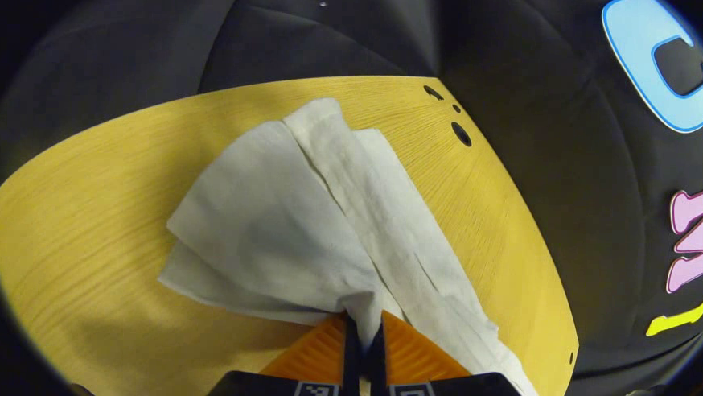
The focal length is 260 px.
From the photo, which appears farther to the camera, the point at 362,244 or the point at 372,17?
the point at 372,17

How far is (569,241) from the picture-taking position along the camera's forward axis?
453 millimetres

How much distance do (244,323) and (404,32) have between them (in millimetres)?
597

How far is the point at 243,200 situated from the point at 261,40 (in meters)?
0.477

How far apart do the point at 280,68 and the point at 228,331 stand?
55.0cm

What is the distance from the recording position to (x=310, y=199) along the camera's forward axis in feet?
0.503

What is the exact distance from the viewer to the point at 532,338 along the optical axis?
0.290 meters

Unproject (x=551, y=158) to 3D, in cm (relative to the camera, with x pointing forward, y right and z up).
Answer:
(40.8, 40.9, 9.6)

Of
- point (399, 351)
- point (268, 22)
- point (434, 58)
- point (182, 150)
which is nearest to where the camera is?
point (399, 351)

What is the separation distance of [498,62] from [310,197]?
49.2cm

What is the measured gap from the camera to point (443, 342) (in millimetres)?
154

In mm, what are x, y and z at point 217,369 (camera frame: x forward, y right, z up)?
(85, -67, -92)

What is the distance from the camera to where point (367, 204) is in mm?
177

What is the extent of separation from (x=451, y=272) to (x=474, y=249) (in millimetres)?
86

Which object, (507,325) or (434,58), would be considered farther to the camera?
(434,58)

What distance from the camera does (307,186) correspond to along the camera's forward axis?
0.511 ft

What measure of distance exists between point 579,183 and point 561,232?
164 millimetres

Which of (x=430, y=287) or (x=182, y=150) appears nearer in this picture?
(x=182, y=150)

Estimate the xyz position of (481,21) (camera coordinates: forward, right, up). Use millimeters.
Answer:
(340, 244, 395)

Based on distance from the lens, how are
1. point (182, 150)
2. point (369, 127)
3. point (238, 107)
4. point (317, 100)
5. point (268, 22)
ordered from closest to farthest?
point (182, 150), point (238, 107), point (317, 100), point (369, 127), point (268, 22)

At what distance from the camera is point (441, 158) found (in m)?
0.314

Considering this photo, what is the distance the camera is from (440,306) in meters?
0.170

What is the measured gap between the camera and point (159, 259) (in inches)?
3.62
